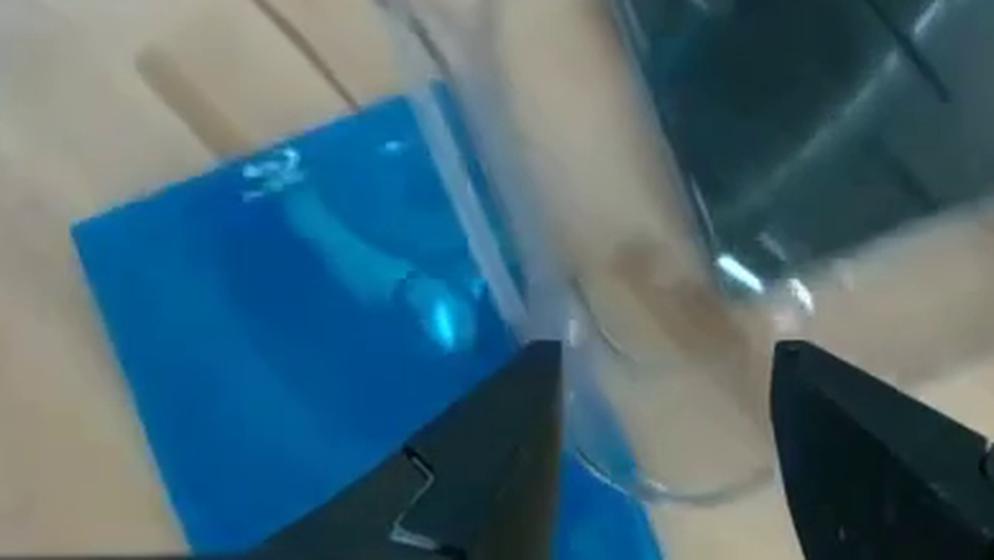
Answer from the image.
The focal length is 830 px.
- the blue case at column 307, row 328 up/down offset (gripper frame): 6.0 centimeters down
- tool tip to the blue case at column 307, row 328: 18.6 centimeters
